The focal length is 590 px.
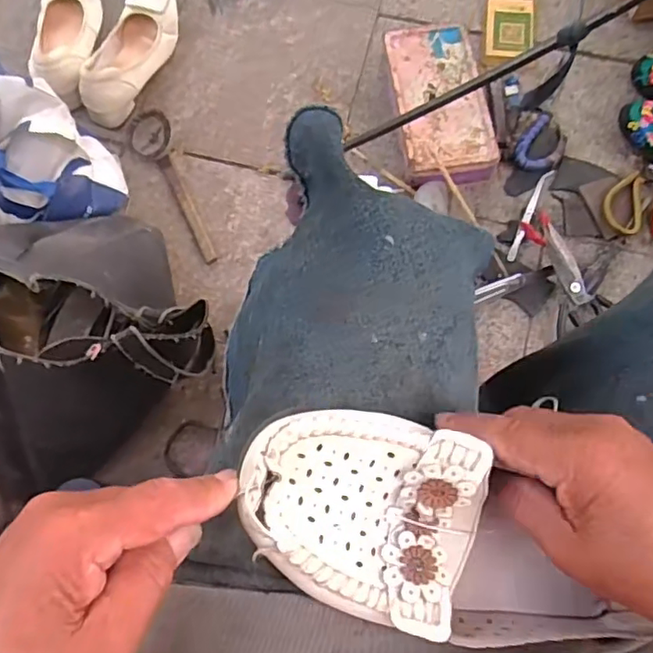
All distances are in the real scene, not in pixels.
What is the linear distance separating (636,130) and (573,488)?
704mm

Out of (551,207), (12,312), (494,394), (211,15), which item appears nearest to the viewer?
(494,394)

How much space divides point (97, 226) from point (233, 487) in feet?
1.681

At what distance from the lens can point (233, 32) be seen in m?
0.871

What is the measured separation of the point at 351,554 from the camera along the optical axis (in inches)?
10.54

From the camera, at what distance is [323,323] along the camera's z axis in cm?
30.3

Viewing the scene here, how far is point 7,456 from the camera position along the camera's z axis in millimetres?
597

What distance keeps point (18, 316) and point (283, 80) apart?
1.581ft

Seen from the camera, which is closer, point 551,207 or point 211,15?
point 551,207

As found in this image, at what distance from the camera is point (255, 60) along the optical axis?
857 mm

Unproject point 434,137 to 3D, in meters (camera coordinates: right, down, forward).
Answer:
(0.141, -0.247, 0.773)

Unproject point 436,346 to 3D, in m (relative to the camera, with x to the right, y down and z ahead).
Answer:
(0.058, 0.011, 0.315)

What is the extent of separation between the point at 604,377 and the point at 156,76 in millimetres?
737

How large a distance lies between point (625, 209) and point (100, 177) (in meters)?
0.681

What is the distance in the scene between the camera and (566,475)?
0.249m

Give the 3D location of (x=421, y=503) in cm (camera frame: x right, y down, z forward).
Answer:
(4.4, 8.1, 27.2)

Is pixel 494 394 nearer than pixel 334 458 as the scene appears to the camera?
No

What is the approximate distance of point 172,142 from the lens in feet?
2.697

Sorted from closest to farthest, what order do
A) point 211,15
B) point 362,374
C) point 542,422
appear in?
point 542,422
point 362,374
point 211,15

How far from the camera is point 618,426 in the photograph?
0.262m

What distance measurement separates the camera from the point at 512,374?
466 millimetres

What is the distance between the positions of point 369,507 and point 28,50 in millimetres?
874

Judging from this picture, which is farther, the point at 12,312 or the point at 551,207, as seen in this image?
the point at 551,207
